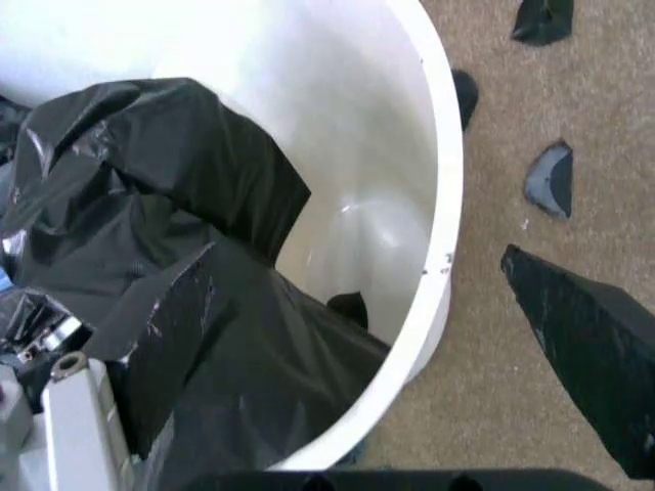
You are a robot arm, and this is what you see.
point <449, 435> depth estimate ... 13.8 inches
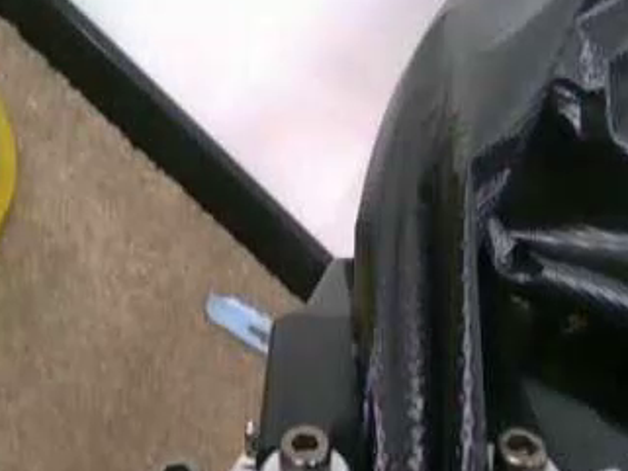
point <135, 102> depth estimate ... 19.5 inches
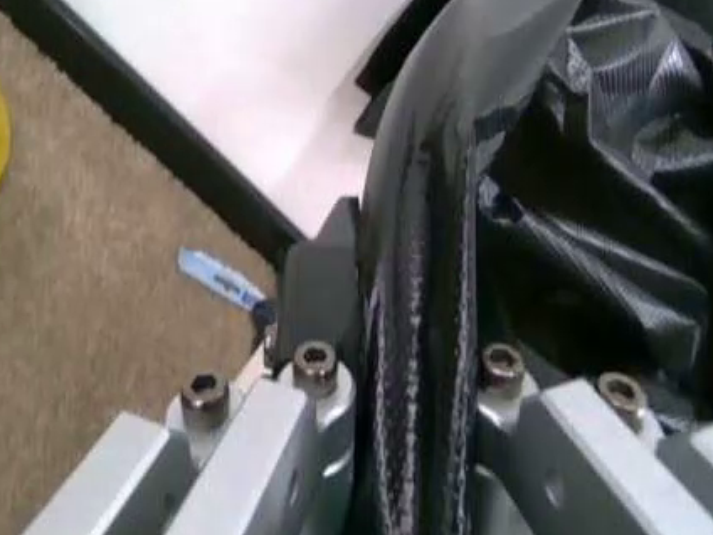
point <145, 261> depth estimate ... 19.0 inches
